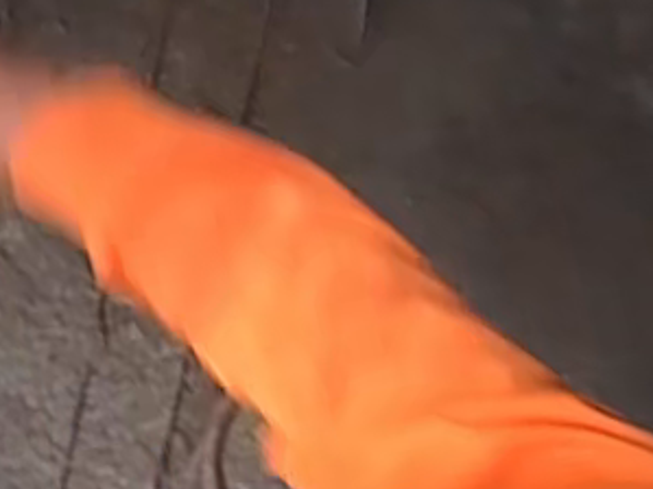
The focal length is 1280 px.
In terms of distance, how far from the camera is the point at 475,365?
16.87 inches

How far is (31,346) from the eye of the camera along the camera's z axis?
4.411 ft

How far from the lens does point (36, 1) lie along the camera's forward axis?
1418 millimetres

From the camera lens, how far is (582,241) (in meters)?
1.493

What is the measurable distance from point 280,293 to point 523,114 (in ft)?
3.623

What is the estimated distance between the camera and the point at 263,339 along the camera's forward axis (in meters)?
0.454

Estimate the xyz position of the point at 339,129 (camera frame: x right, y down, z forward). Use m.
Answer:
(0.015, -0.138, 1.556)

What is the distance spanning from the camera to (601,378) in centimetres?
149.5

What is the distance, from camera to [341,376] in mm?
438

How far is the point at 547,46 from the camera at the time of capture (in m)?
1.526

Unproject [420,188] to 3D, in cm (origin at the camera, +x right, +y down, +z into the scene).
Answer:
(11.4, -6.7, 158.0)

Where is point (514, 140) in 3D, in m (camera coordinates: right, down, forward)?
(0.220, -0.121, 1.520)

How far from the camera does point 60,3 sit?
1410 mm
